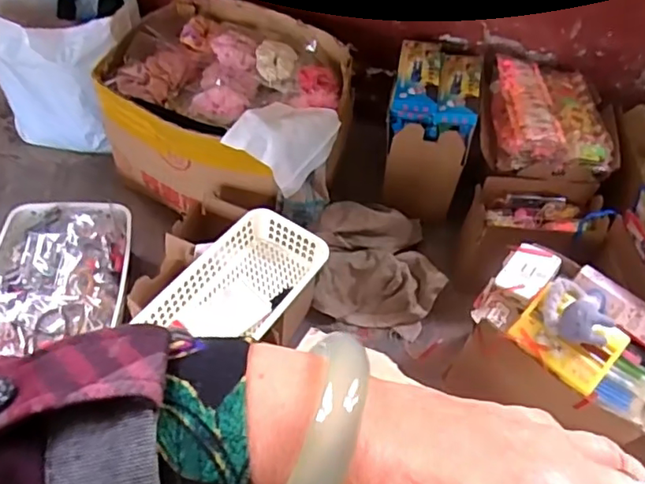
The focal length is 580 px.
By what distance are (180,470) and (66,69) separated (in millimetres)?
1005

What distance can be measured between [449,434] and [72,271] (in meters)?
0.798

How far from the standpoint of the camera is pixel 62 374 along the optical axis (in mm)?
159

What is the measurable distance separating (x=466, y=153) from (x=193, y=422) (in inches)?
35.09

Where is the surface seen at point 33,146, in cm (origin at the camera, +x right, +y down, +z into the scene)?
(-57.3, -19.0, 114.1)

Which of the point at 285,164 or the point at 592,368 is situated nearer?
the point at 592,368

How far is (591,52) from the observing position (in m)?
1.077

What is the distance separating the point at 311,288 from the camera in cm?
94.5

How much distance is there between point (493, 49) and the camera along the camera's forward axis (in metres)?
1.090

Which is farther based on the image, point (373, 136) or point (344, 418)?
point (373, 136)

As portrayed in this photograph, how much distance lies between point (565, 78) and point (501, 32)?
0.474 feet

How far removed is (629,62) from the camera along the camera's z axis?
1.084 meters

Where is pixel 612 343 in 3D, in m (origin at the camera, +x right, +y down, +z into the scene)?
(0.343, 0.120, 0.681)

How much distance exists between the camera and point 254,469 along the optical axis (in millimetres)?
150

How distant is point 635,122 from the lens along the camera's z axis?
1.059 metres

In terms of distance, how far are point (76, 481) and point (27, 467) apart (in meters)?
0.014

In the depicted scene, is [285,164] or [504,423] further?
[285,164]

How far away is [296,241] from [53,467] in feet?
2.118

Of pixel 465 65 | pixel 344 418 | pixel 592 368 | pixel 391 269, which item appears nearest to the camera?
pixel 344 418

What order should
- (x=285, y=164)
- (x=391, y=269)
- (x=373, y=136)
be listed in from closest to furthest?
1. (x=285, y=164)
2. (x=391, y=269)
3. (x=373, y=136)

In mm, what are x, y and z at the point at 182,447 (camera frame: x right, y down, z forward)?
(-37, 54, 151)

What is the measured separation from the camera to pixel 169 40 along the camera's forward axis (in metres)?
0.989

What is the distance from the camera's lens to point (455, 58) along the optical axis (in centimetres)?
104.3
